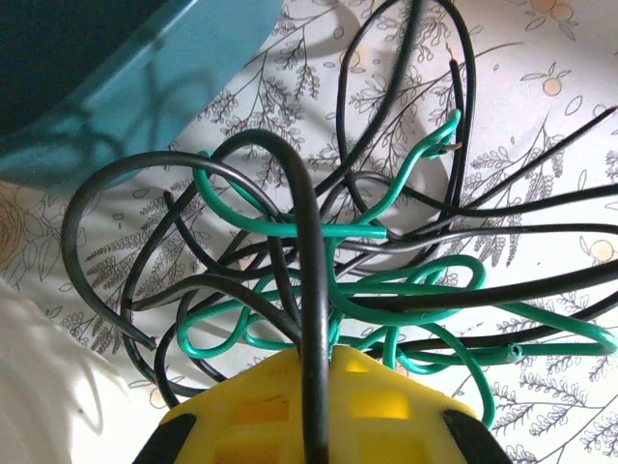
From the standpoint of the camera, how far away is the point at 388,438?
59 mm

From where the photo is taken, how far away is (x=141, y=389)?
0.14 metres

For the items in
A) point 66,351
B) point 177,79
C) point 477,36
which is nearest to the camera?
point 177,79

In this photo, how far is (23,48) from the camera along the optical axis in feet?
0.54

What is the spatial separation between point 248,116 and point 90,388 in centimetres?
12.5

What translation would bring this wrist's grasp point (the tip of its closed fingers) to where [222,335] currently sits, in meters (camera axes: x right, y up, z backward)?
(-0.037, -0.006, -0.053)

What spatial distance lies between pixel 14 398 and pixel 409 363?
151mm

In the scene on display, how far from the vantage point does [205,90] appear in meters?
0.15

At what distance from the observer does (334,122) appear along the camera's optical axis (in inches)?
6.32

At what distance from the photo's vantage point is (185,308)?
0.449 feet

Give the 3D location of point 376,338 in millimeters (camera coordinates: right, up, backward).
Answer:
(24, -39, -140)

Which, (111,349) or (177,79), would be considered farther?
(111,349)

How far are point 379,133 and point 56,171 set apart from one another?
0.12 m

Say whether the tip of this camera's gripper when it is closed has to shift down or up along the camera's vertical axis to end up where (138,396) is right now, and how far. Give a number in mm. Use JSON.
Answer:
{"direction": "down", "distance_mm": 29}

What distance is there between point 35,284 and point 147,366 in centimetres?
5.8

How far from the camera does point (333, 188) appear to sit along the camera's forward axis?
15.5cm

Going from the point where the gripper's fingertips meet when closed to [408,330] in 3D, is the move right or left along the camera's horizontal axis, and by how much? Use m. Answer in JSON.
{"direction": "right", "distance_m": 0.036}

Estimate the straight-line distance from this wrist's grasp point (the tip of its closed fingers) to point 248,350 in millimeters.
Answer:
60

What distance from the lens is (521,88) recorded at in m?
0.16

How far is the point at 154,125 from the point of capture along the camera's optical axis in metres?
0.14

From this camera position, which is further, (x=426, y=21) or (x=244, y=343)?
(x=426, y=21)

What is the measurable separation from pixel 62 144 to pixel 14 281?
0.08 m

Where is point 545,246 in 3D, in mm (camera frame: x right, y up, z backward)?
(95, -5, -152)

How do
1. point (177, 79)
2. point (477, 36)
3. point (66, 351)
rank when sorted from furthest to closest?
point (477, 36) > point (66, 351) > point (177, 79)

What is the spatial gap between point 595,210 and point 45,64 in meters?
0.24

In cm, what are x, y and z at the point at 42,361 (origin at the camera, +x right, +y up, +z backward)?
(-10.5, -5.0, -14.5)
